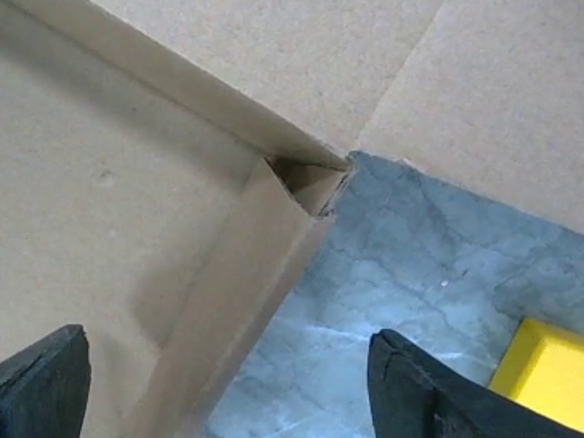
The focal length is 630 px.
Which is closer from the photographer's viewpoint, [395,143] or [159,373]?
[395,143]

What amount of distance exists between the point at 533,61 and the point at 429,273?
0.278 feet

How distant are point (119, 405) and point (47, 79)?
90mm

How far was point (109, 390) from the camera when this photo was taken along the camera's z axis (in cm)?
17.3

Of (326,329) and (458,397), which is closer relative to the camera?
(458,397)

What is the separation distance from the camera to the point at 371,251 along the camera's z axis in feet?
0.568

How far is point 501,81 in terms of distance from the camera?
10.2 centimetres

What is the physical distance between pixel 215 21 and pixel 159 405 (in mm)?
98

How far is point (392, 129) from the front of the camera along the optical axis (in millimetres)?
103

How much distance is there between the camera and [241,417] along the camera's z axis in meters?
0.183

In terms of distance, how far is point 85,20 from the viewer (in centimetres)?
11.3

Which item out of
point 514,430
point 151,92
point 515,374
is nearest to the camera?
point 514,430

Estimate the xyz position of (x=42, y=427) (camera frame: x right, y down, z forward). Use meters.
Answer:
(-0.046, 0.038, 0.110)

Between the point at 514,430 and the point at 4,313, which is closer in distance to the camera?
the point at 514,430

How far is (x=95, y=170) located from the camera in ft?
0.523

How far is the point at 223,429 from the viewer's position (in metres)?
0.184

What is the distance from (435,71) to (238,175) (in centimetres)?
7.2

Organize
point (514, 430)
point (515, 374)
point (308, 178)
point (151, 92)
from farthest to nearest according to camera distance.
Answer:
1. point (515, 374)
2. point (151, 92)
3. point (308, 178)
4. point (514, 430)

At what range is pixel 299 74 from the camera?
0.100m

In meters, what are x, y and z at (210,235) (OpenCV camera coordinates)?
(-0.021, 0.004, 0.166)

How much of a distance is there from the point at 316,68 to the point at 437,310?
0.100m

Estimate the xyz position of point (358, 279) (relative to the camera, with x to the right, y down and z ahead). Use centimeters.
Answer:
(1.8, 1.7, 17.5)

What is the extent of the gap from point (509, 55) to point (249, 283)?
6.2 centimetres
